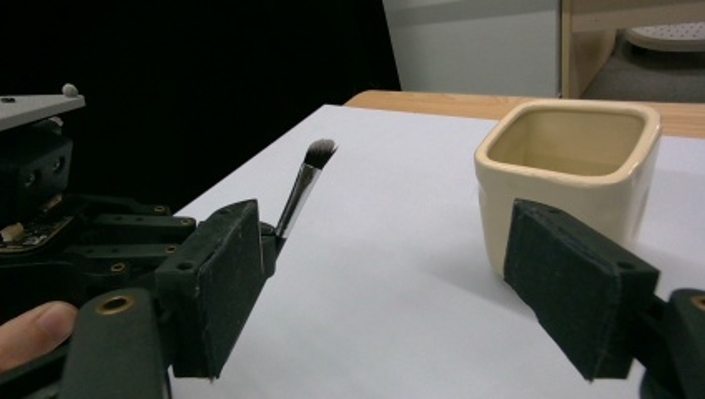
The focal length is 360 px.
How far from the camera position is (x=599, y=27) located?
121.3 cm

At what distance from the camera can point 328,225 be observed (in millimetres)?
386

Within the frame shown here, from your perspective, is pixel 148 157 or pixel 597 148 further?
pixel 148 157

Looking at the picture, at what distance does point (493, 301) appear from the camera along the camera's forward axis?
0.842 feet

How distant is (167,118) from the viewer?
113.9 centimetres

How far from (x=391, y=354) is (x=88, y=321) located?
0.726ft

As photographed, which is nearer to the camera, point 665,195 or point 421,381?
point 421,381

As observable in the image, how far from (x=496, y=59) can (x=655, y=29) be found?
2.273ft

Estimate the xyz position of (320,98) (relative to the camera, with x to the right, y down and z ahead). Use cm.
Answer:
(-13.8, -43.9, 158.2)

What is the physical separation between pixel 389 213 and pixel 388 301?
106 millimetres

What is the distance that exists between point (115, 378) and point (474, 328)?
0.778ft

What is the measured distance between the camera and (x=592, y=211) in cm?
17.7

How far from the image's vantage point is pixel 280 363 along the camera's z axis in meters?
0.273

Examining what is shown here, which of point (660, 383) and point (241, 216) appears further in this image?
point (241, 216)

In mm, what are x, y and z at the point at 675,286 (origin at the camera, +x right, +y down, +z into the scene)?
(203, 55, 225)

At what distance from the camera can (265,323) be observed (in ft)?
1.012

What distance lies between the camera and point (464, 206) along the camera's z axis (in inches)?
13.39

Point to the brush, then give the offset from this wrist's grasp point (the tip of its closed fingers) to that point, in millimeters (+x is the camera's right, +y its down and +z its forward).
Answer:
(306, 183), offset (-30, -14, 58)

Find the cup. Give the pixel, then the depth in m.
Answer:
[571,178], 0.175 m
